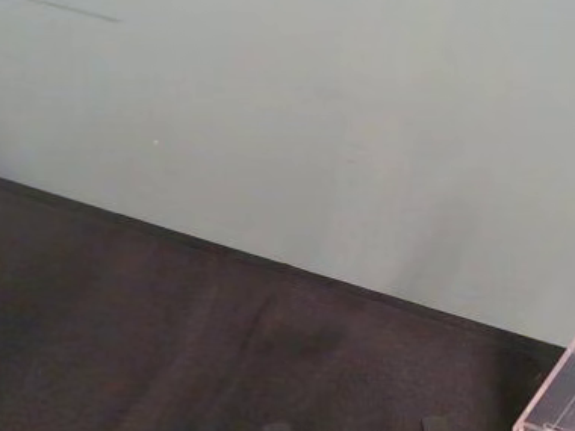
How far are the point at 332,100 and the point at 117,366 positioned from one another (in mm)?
356

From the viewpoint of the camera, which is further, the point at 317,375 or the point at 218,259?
the point at 218,259

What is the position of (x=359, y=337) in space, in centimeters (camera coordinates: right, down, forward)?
(3.3, 5.7, 27.1)

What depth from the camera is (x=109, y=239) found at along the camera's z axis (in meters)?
0.30

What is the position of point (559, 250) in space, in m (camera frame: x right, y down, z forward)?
(0.264, 0.034, 0.559)

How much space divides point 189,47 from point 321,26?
0.13 m

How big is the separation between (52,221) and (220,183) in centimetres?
34.2

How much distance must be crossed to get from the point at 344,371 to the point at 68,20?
458mm

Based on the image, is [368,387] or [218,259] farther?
[218,259]

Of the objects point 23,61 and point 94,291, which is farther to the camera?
point 23,61

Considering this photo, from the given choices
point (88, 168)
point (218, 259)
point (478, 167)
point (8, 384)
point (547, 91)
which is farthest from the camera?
point (88, 168)

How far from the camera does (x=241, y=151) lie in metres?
0.60

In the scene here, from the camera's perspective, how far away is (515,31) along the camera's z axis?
1.482 feet

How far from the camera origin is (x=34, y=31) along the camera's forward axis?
587 mm

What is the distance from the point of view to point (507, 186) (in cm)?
53.5

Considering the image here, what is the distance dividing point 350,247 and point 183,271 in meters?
0.37

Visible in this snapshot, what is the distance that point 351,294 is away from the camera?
293 millimetres

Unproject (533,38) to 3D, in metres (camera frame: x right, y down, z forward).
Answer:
(0.190, -0.137, 0.451)

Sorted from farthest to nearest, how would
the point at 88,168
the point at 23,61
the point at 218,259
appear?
the point at 88,168
the point at 23,61
the point at 218,259

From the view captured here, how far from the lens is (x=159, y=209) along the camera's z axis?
0.69 metres

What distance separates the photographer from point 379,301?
29.2 centimetres

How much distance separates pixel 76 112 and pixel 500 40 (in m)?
0.42

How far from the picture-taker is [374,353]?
0.27 metres
